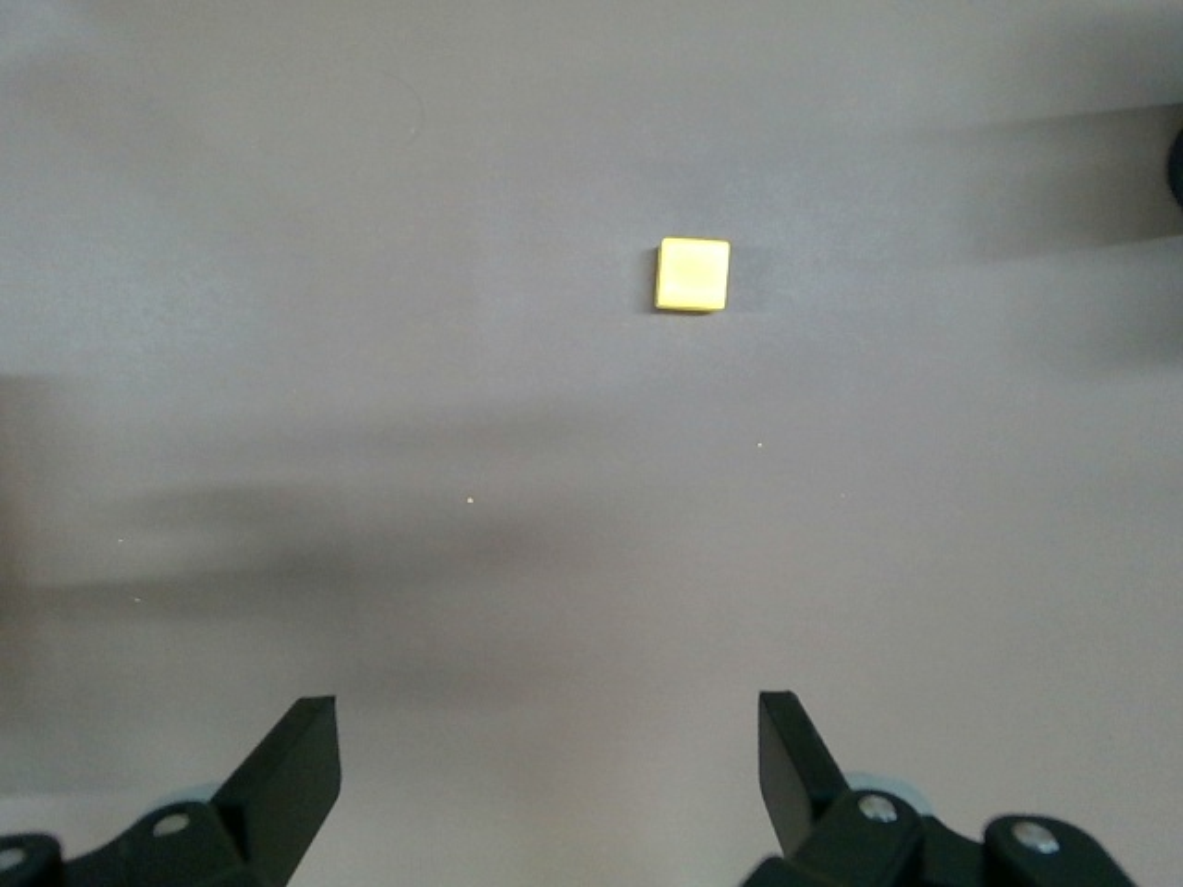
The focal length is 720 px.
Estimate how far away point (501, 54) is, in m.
0.550
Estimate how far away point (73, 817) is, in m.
0.671
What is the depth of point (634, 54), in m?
0.547
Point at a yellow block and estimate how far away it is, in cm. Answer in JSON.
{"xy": [692, 267], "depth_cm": 52.9}
